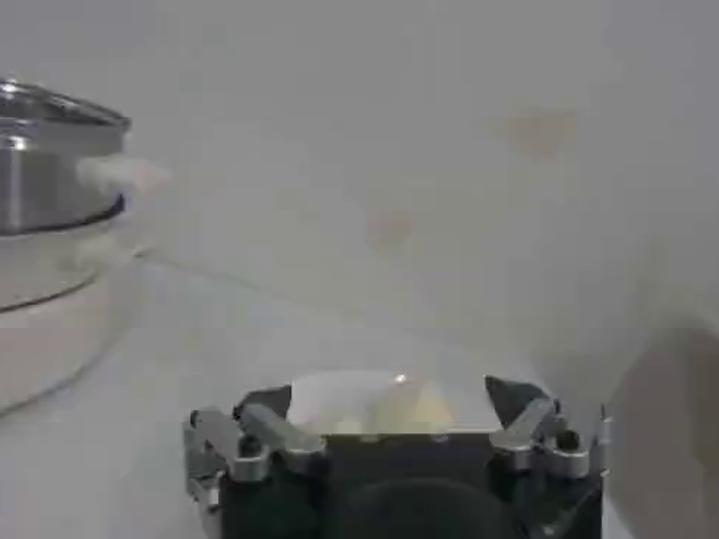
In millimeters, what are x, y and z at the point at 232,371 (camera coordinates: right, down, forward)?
(-134, 107, 505)

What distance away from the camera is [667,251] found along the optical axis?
651mm

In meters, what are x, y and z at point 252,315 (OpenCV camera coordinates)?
(-0.142, 0.061, 0.638)

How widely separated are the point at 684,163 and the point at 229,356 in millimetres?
623

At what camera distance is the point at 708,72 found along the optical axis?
1.905 feet

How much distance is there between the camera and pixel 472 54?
59.0 cm

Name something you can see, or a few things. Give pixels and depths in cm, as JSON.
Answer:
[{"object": "baozi", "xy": [381, 404], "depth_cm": 48.4}]

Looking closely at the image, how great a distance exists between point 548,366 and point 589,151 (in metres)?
0.32

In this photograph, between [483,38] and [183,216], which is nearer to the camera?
[483,38]

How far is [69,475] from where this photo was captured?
33.2cm

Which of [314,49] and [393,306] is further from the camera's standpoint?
[393,306]

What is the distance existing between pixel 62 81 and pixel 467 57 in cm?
54.3

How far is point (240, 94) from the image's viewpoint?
2.046 ft

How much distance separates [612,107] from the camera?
599mm

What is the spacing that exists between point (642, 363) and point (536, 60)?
1.526 ft

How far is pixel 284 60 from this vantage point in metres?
0.61

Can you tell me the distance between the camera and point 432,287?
2.239ft

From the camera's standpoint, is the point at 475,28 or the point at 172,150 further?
the point at 172,150
